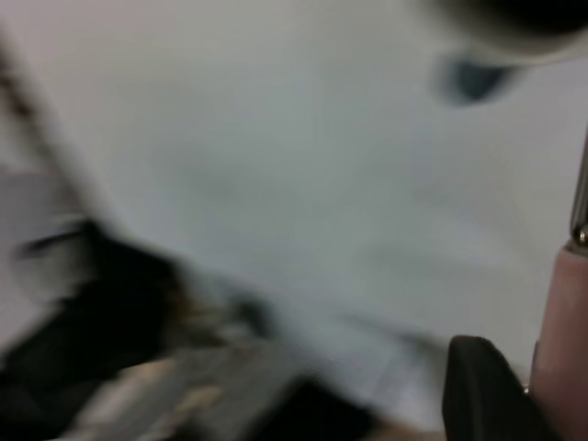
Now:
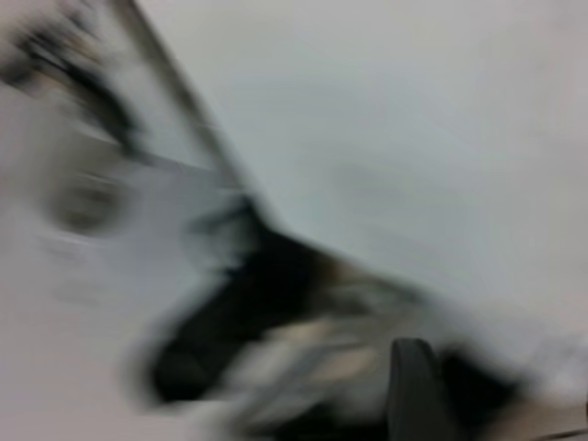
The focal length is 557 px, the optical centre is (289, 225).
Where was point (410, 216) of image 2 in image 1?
[263, 217]
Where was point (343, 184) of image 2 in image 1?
[203, 183]
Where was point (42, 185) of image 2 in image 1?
out of view
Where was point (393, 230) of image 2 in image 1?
[246, 233]
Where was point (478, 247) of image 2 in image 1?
[321, 248]
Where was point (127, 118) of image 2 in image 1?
out of view
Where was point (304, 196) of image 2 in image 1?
[162, 197]
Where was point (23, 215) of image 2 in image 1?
out of view
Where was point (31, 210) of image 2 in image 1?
out of view
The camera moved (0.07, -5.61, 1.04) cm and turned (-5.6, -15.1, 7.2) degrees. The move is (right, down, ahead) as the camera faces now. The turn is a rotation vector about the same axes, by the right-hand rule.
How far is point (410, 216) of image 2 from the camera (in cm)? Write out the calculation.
Same point in image 1: (263, 217)
Lens distortion: small
Without the rotation = (263, 217) rotated by (5.6, 15.1, -7.2) degrees = (407, 155)
Disparity in y = 155 - 216 = -61 px
Pixels from centre = 155 - 225 = -70 px
Depth = (focal length × move down - pixels from centre × move ahead) / disparity = (557 × (-5.61) - (-70) × 1.04) / (-61) = (-3124.77 - (-72.8)) / (-61) = -3051.97 / (-61) = 50.0 cm
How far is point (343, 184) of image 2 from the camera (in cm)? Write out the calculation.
Same point in image 1: (203, 183)
Lens distortion: small
Without the rotation = (203, 183) rotated by (5.6, 15.1, -7.2) degrees = (342, 130)
Disparity in y = 130 - 184 = -54 px
Pixels from centre = 130 - 225 = -95 px
Depth = (focal length × move down - pixels from centre × move ahead) / disparity = (557 × (-5.61) - (-95) × 1.04) / (-54) = (-3124.77 - (-98.8)) / (-54) = -3025.97 / (-54) = 56.0 cm
